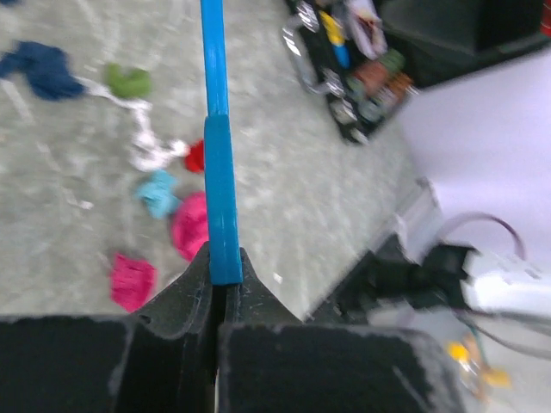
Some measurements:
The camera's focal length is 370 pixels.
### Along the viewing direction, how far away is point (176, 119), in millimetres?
376mm

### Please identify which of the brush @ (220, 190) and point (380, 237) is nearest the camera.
the brush @ (220, 190)

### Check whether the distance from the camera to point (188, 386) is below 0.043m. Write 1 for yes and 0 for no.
0

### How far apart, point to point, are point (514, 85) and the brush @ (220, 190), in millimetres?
687mm

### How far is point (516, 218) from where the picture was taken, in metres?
0.725m

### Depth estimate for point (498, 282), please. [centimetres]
46.1cm

